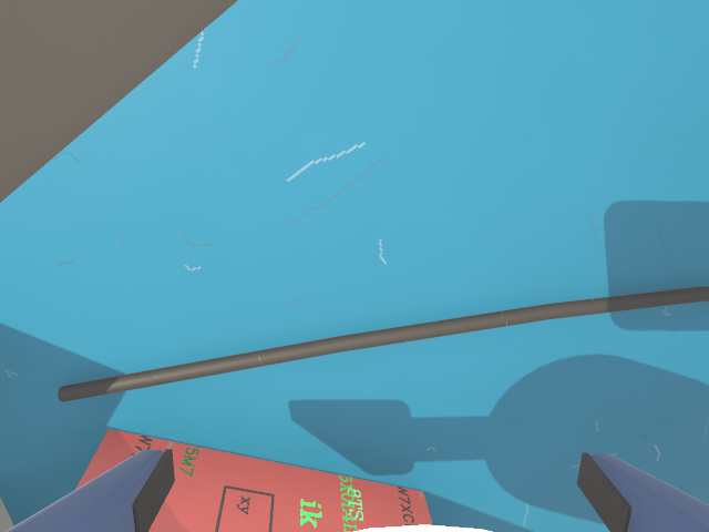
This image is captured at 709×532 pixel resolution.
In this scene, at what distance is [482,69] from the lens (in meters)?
0.121

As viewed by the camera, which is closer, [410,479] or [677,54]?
[677,54]

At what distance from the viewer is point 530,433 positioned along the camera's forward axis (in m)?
0.181

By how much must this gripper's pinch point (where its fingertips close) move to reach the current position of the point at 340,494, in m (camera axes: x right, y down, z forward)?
(-0.012, 0.036, 0.053)

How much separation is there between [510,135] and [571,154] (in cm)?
2.1

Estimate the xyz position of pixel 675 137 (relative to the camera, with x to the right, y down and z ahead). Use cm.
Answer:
(9.9, -3.9, 13.5)

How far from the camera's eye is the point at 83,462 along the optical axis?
0.164m

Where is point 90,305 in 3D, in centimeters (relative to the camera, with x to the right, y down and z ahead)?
(-8.4, 1.2, 13.8)

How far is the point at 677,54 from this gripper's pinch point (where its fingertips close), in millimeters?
142

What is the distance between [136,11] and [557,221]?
0.134 metres

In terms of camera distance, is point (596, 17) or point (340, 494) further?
point (340, 494)

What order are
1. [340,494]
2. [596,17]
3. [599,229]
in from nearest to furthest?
[596,17]
[599,229]
[340,494]

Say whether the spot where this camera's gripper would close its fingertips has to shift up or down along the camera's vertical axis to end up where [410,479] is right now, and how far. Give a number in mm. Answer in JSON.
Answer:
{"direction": "down", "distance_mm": 37}

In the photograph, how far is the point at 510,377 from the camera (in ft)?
0.549

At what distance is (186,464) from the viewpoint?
0.157 meters

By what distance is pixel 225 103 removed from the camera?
118 mm

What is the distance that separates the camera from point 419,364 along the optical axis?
0.526 ft

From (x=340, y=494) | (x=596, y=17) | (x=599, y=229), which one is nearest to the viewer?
(x=596, y=17)

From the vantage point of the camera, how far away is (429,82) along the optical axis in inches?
4.76

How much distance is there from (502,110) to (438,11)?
0.032 m

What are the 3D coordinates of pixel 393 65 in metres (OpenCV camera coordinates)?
(0.011, -0.054, 0.118)

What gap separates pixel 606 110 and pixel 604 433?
0.437 feet

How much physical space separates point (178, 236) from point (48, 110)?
0.046 metres

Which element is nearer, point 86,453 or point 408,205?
point 408,205

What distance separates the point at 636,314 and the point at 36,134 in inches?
7.96

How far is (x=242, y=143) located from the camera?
123mm

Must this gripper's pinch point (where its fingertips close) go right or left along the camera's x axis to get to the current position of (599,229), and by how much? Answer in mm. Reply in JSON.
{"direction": "right", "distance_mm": 75}
